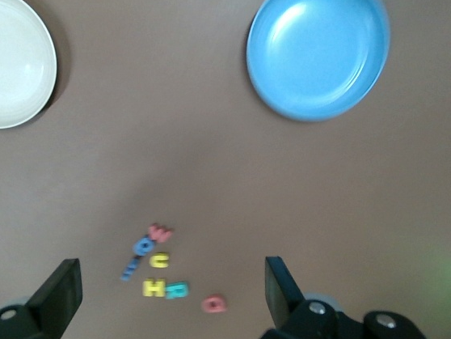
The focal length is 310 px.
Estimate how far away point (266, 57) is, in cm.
45.3
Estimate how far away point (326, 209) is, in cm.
51.9
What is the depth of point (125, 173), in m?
0.504
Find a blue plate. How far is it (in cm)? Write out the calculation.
Position in the image: (318, 38)
Opposite edges: (261, 6), (374, 81)
Size in pixels = √((374 - 261)² + (81 - 6)²) = 136 px
Physical size ≈ 19.5 cm
Depth = focal length × physical size / size in pixels = 310 × 19.5 / 136 = 44.4 cm
